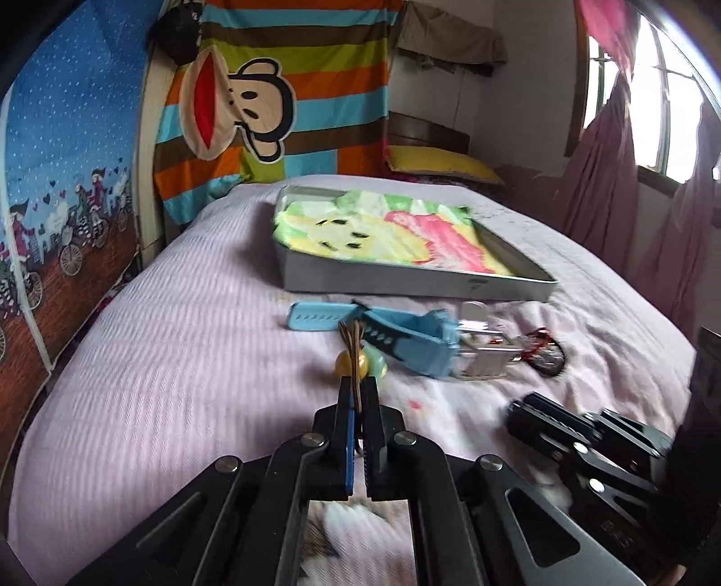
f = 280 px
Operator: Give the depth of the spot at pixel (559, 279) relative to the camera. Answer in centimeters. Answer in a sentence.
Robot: From the lens, the spot at pixel (559, 279) is about 35.7 centimeters away.
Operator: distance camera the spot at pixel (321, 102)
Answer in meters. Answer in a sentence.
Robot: The depth of the spot at pixel (321, 102) is 1.240 meters.
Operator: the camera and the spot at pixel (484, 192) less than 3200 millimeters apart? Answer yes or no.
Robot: Yes
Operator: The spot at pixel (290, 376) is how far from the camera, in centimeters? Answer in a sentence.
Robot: In this image, the depth of the spot at pixel (290, 376) is roughly 13.8 centimeters.
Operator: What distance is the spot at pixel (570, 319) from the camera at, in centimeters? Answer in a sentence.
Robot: Seen from the camera, the spot at pixel (570, 319) lies at a depth of 27.9 centimeters.
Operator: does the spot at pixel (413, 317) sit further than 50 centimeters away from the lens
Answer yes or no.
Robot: No
